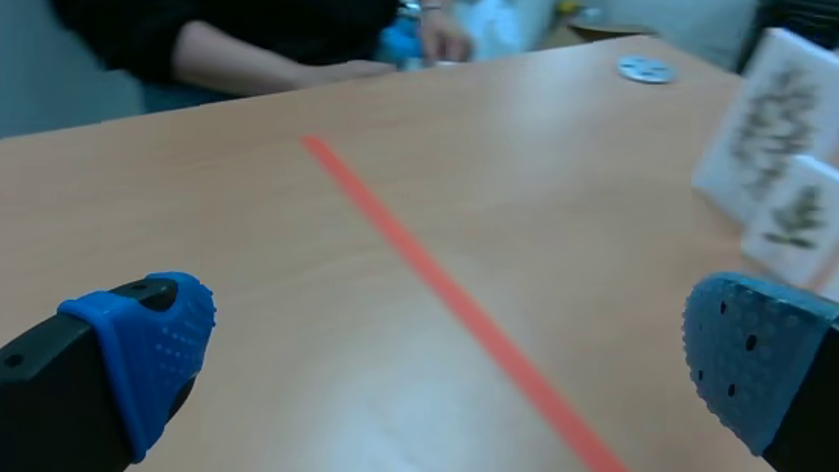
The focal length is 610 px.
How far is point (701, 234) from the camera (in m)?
0.52
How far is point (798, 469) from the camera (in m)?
0.09
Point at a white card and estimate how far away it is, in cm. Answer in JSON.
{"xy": [801, 99], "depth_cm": 46.3}
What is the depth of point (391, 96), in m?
0.65
